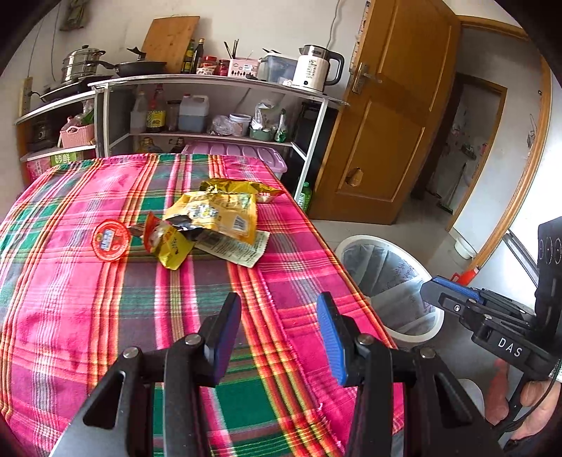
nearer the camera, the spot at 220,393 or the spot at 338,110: spot at 220,393
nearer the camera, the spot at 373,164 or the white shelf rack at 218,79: white shelf rack at 218,79
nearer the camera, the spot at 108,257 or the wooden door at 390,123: spot at 108,257
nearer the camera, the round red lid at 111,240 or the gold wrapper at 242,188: round red lid
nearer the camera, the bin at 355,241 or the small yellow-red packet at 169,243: small yellow-red packet
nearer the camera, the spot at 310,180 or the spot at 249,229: spot at 249,229
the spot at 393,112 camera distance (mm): 939
